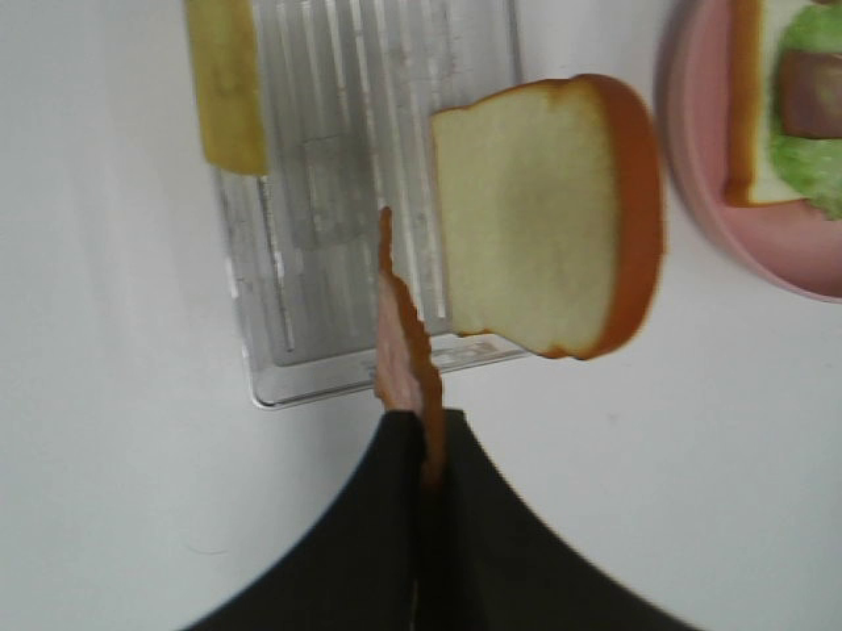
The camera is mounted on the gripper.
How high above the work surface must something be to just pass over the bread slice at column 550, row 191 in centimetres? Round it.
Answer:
14 cm
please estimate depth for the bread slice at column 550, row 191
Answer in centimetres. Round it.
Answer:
23 cm
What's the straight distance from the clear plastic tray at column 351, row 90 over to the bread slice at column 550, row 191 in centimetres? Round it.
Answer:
13 cm
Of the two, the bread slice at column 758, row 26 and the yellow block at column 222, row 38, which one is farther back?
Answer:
The bread slice
